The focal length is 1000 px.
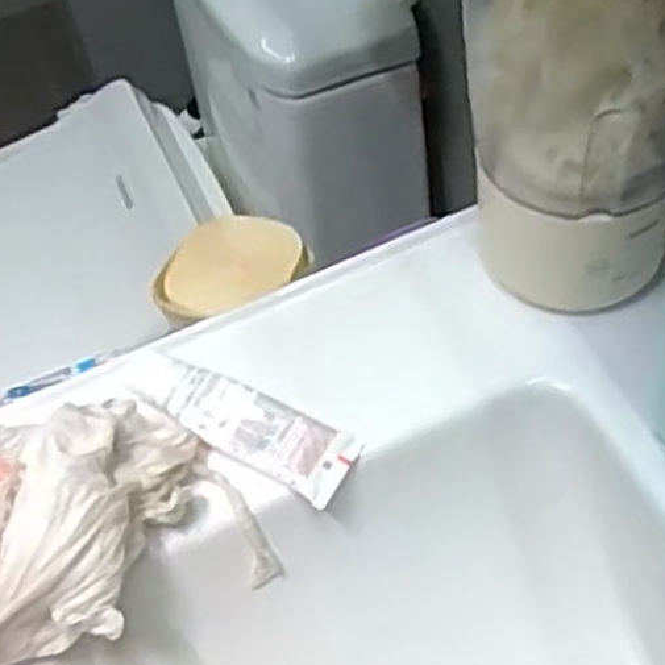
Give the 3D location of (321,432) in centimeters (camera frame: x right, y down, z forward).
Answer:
(-0.5, 5.6, 55.3)

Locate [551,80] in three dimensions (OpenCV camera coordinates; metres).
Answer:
(0.110, -0.126, 0.503)

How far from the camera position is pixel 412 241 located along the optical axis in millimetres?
636

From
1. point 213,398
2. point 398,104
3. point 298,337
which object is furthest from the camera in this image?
point 398,104

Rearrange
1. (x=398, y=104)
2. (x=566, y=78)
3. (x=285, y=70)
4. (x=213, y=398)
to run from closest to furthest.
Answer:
(x=566, y=78)
(x=213, y=398)
(x=285, y=70)
(x=398, y=104)

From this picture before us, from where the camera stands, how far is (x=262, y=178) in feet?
4.016

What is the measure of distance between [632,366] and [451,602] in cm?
18.2

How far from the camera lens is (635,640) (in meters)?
0.586

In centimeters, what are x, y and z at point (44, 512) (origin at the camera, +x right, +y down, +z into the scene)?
(-13.7, 8.7, 49.0)

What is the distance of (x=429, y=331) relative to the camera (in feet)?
2.024

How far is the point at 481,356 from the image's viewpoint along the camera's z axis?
610mm

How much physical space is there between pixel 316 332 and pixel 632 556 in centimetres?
23.8

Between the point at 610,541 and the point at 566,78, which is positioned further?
the point at 610,541

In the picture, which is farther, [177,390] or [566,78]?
[177,390]

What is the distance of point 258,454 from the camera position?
1.810 ft

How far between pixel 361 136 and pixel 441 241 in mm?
516

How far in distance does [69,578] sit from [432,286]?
10.63 inches

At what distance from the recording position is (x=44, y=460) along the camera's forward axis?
0.503 m

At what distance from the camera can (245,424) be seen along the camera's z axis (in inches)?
21.98

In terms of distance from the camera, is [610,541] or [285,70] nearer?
[610,541]

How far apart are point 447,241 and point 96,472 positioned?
257 millimetres

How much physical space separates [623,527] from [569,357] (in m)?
0.109

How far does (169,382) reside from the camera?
571 millimetres
